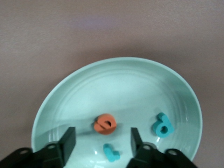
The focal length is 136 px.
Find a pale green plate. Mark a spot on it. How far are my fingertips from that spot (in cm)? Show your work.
Where the fingertips would meet: pixel (104, 133), depth ≈ 16.4 cm
Pale green plate: pixel (70, 95), depth ≈ 15.3 cm
Forward = object depth − fingertip depth = 15.3 − 16.4 = -1.1 cm
Right of the fingertips ≈ -3.7 cm
Down from the fingertips ≈ -4.8 cm
Distance = √(forward² + right² + down²) = √((-1.1)² + (-3.7)² + (-4.8)²) = 6.2 cm
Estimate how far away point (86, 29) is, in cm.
14.7
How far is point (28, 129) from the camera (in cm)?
16.7
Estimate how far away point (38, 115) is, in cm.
13.6
